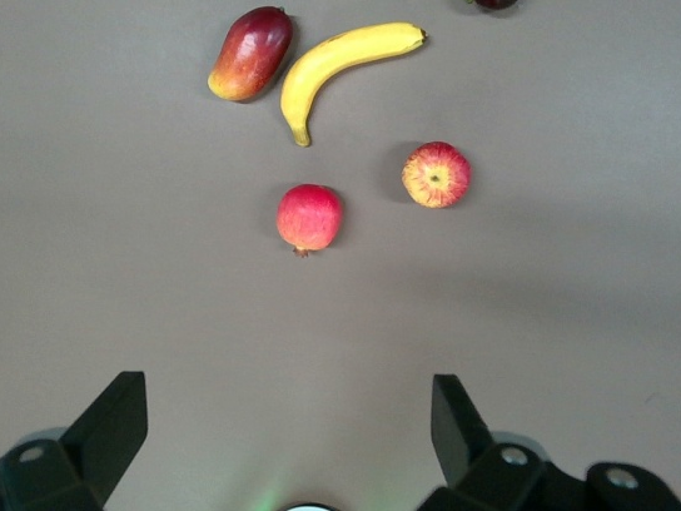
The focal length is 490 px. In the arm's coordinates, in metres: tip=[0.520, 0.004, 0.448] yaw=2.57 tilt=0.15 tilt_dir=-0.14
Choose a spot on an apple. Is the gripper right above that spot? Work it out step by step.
Apple: at (436, 173)
Spot straight below the gripper: (360, 210)
Gap right in the image ~ 0.085 m
Gap up in the image ~ 0.050 m
Image right, in the arm's axes = (cos(yaw), sin(yaw)) = (cos(2.57), sin(2.57)) = (-0.841, 0.541)
Image up, in the arm's axes = (-sin(yaw), cos(yaw)) = (-0.541, -0.841)
Move = gap right * image right + gap up * image up = 0.085 * (-0.841, 0.541) + 0.050 * (-0.541, -0.841) = (-0.099, 0.004) m
New position = tip + move = (0.520, 0.004) + (-0.099, 0.004) = (0.421, 0.008) m
Length of the move = sqrt((-0.099)**2 + 0.004**2) = 0.099 m
Lined up (within 0.02 m)? 0.099 >= 0.02, so no
